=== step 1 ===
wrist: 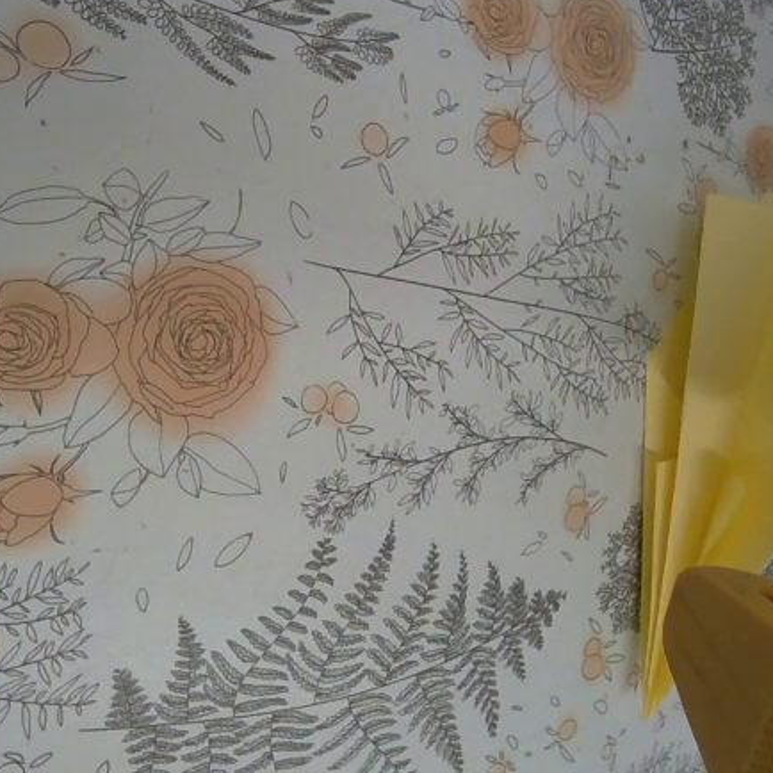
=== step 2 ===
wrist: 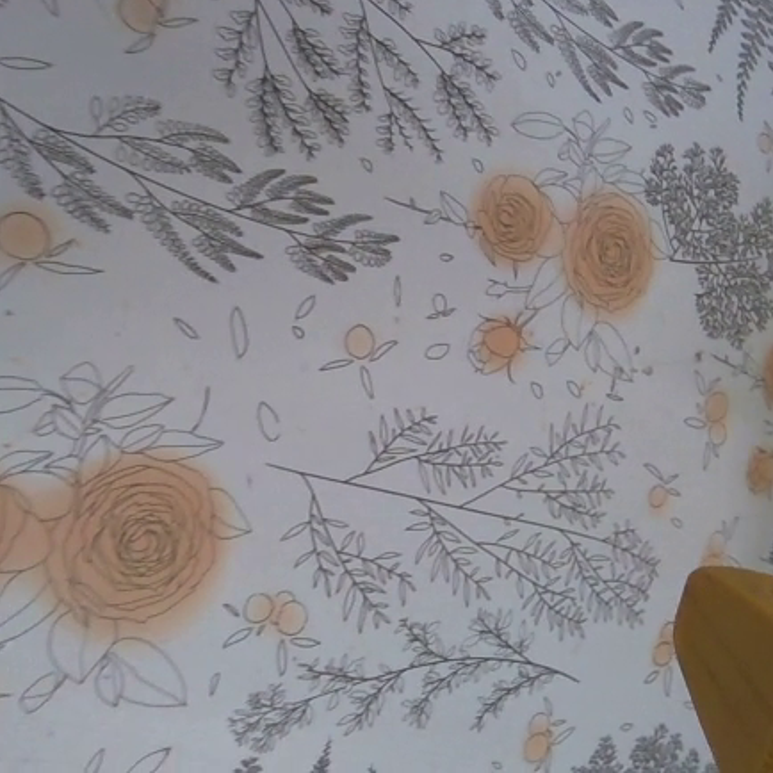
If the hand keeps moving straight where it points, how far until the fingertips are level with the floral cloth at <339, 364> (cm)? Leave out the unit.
10.3
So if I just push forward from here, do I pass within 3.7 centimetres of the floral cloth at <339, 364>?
yep
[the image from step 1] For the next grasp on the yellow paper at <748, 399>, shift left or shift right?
right
